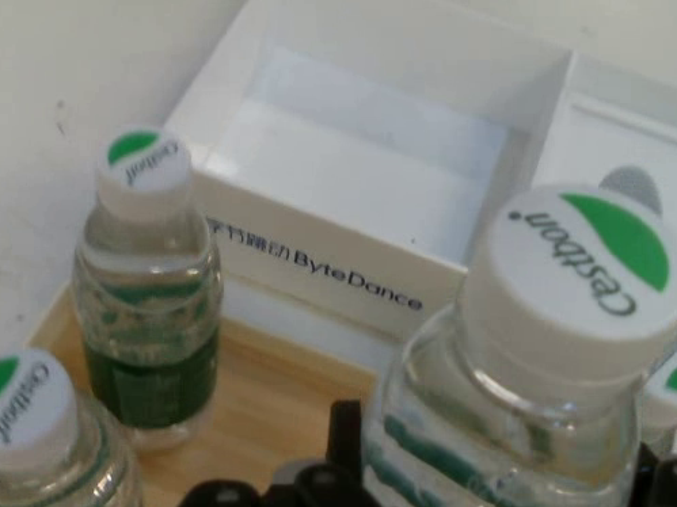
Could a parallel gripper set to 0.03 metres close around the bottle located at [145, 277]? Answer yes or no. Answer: no
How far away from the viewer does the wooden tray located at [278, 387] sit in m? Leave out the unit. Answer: 0.435
